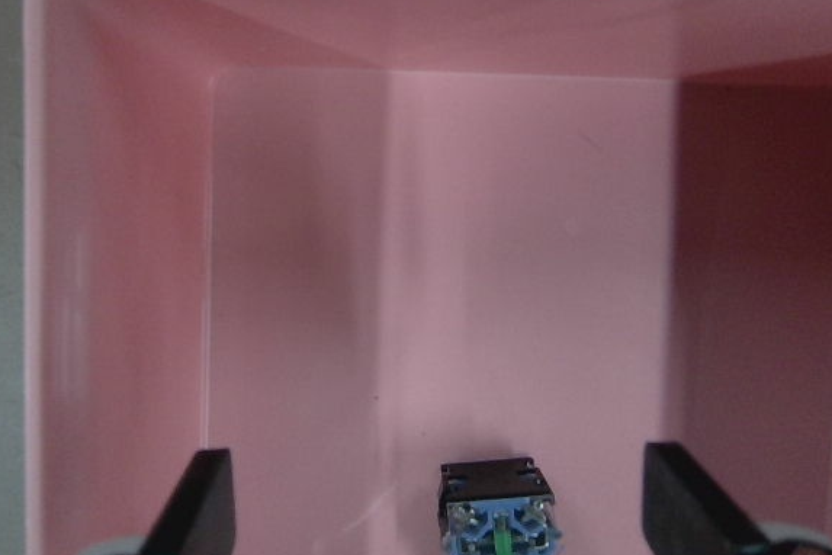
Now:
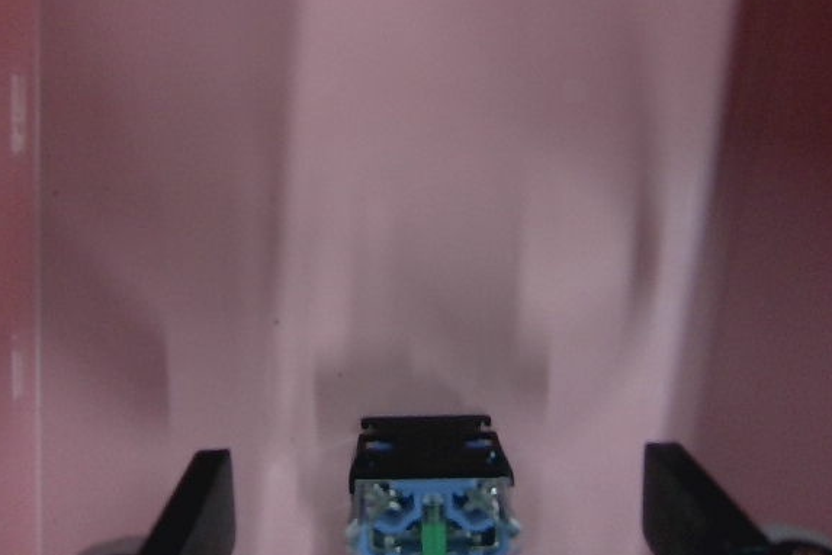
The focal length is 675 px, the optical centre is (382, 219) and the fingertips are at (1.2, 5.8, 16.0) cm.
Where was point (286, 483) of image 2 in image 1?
[388, 512]
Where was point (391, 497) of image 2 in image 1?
[471, 515]
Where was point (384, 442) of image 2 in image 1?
[460, 479]
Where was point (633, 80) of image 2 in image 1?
[611, 217]
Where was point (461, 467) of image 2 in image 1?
[517, 489]
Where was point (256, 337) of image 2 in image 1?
[361, 409]
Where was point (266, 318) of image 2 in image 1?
[368, 395]
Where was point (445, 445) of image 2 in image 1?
[504, 476]
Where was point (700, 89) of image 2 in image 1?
[657, 220]
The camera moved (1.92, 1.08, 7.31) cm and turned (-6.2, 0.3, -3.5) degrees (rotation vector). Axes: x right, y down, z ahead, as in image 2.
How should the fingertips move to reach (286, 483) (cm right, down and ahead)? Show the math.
Match in image 1: (388, 512)
Lens distortion: small
Corrected for the turn = (388, 512) rotated by (6.2, -0.3, 3.5) degrees = (369, 429)
Shift in x = 369 - 286 = 83 px
Pixels from centre = 369 - 382 = -13 px
Depth = (focal length * move right - pixels from centre * move ahead) / shift = (675 * 1.92 - (-13) * 7.31) / 83 = (1296 - (-95.03)) / 83 = 1391.03 / 83 = 16.8 cm
Right of the camera = (x - centre x) * depth / focal length = (286 - 382) * 16.8 / 675 = -2.4 cm
Down from the camera = (y - centre y) * depth / focal length = (483 - 219) * 16.8 / 675 = 6.6 cm
Offset = (right, down, depth) - fingertips = (-2.4, 6.6, 16.8) - (1.2, 5.8, 16.0) = (-3.6, 0.8, 0.8) cm
Is that point where the fingertips would close? maybe
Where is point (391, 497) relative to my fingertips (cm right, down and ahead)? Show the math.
Match in image 1: (471, 515)
Lens distortion: small
Corrected for the turn = (471, 515) rotated by (6.2, -0.3, 3.5) degrees = (449, 436)
Shift in y = 436 - 497 = -61 px
Pixels from centre = 436 - 219 = 217 px
Depth = (focal length * move down - pixels from centre * move ahead) / shift = (675 * 1.08 - 217 * 7.31) / (-61) = (729 - 1586.27) / (-61) = -857.27 / (-61) = 14.1 cm
Right of the camera = (x - centre x) * depth / focal length = (391 - 382) * 14.1 / 675 = 0.2 cm
Down from the camera = (y - centre y) * depth / focal length = (497 - 219) * 14.1 / 675 = 5.8 cm
Offset = (right, down, depth) - fingertips = (0.2, 5.8, 14.1) - (1.2, 5.8, 16.0) = (-1.0, 0.0, -1.9) cm
Is that point where the fingertips would close? yes
